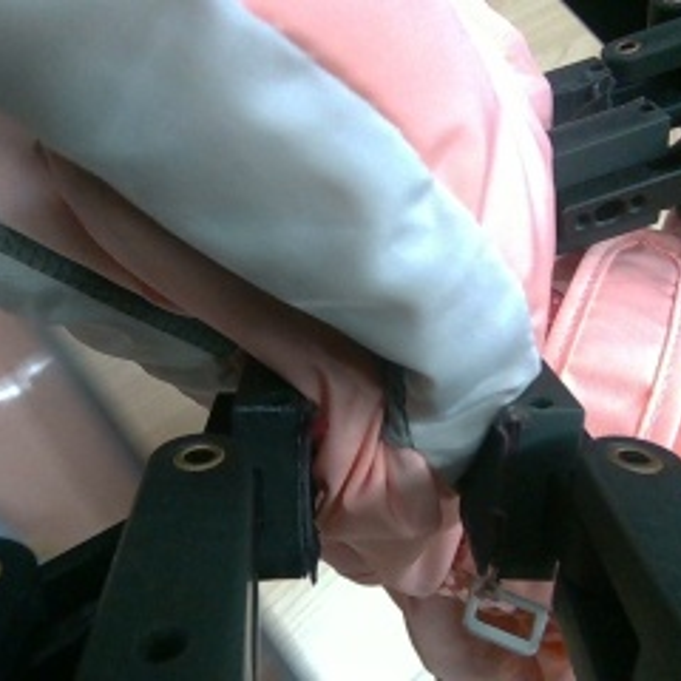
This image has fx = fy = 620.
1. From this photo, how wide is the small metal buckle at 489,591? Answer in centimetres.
roughly 1.1 centimetres
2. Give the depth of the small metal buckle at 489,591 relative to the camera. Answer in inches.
3.6 inches, roughly.
